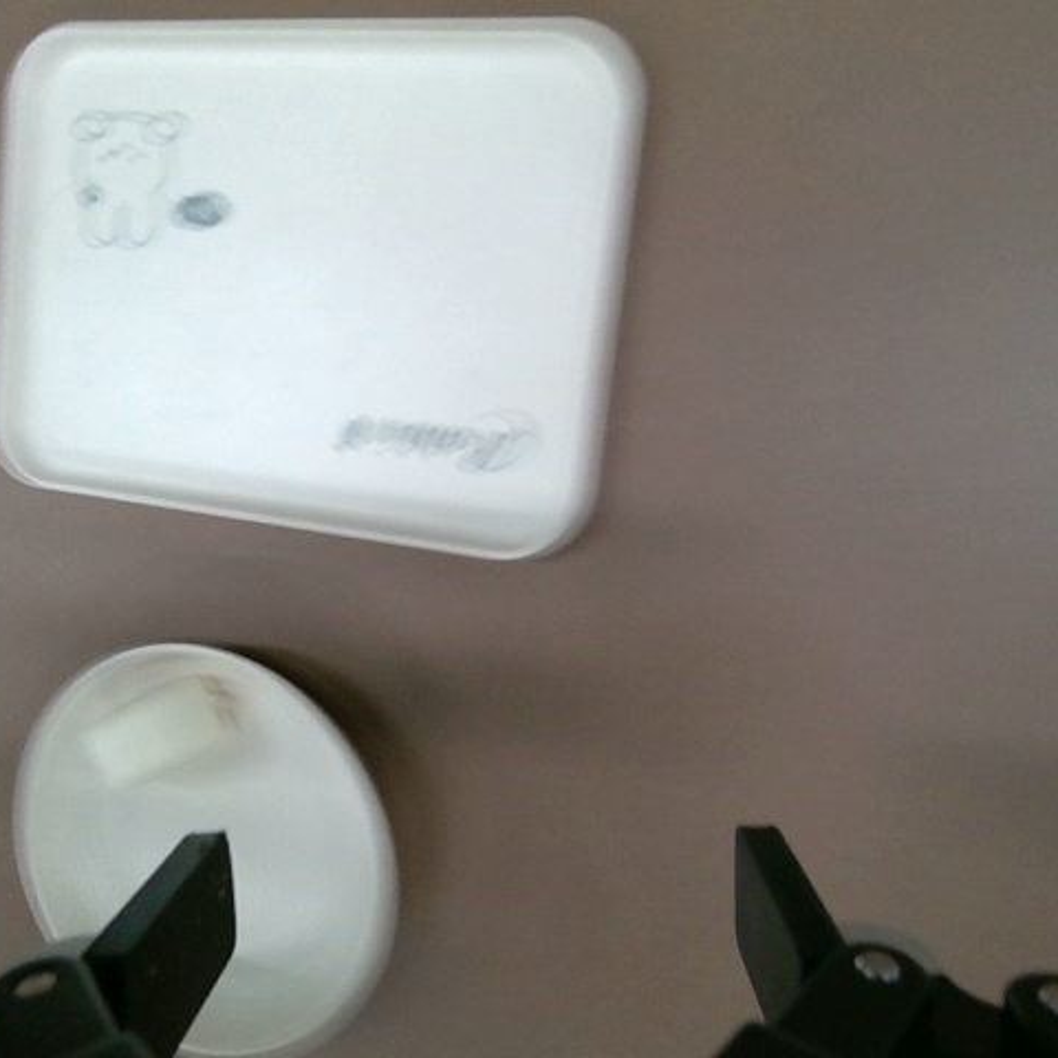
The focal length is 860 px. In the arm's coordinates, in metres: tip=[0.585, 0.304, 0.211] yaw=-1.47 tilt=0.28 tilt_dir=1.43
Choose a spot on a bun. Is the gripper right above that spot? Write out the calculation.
Bun: at (162, 726)
Spot straight below the gripper: (641, 646)
Offset right in the image ≈ -0.212 m
Offset up in the image ≈ -0.037 m
Image right, in the arm's axes = (cos(yaw), sin(yaw)) = (cos(-1.47), sin(-1.47)) = (0.101, -0.995)
Image up, in the arm's axes = (-sin(yaw), cos(yaw)) = (0.995, 0.101)
Move = offset right × image right + offset up × image up = -0.212 × (0.101, -0.995) + (-0.037) × (0.995, 0.101) = (-0.058, 0.207) m
Target = tip + move = (0.585, 0.304) + (-0.058, 0.207) = (0.527, 0.511) m
Distance to move = √((-0.058)² + 0.207²) = 0.215 m
Lined up (within 0.02 m)? 0.215 ≥ 0.02, so no
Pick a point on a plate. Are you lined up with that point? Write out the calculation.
Plate: at (272, 860)
Spot straight below the gripper: (641, 646)
Offset right in the image ≈ -0.176 m
Offset up in the image ≈ -0.107 m
Image right, in the arm's axes = (cos(yaw), sin(yaw)) = (cos(-1.47), sin(-1.47)) = (0.101, -0.995)
Image up, in the arm's axes = (-sin(yaw), cos(yaw)) = (0.995, 0.101)
Move = offset right × image right + offset up × image up = -0.176 × (0.101, -0.995) + (-0.107) × (0.995, 0.101) = (-0.124, 0.164) m
Target = tip + move = (0.585, 0.304) + (-0.124, 0.164) = (0.461, 0.468) m
Distance to move = √((-0.124)² + 0.164²) = 0.206 m
Lined up (within 0.02 m)? 0.206 ≥ 0.02, so no
